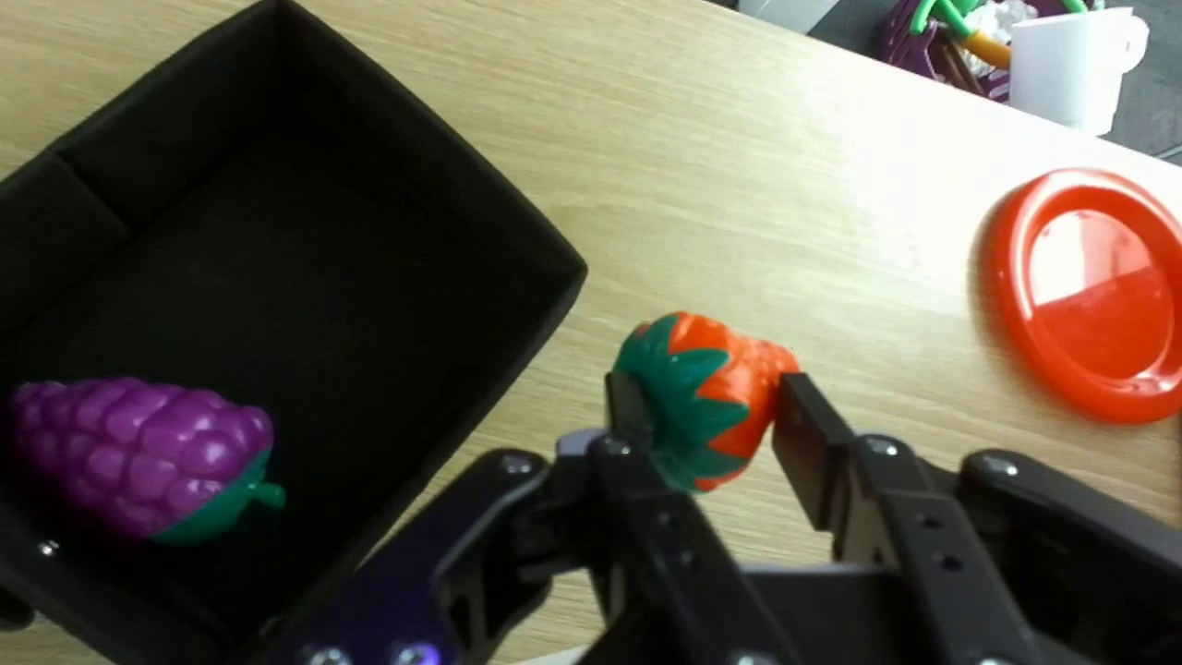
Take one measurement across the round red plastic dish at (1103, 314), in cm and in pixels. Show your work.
Physical size ≈ 13.2 cm
Edge pixels: (1080, 168), (1080, 412)
Size in pixels = 412 - 168 = 244 px
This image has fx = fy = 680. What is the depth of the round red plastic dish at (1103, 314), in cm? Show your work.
Distance = focal length * physical size / size in pixels = 680 * 13.2 / 244 = 36.8 cm
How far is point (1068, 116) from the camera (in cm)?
52.4
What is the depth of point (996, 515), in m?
0.12
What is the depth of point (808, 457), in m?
0.15
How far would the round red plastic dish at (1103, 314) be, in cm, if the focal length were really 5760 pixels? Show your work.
Distance = focal length * physical size / size in pixels = 5760 * 13.2 / 244 = 311.6 cm
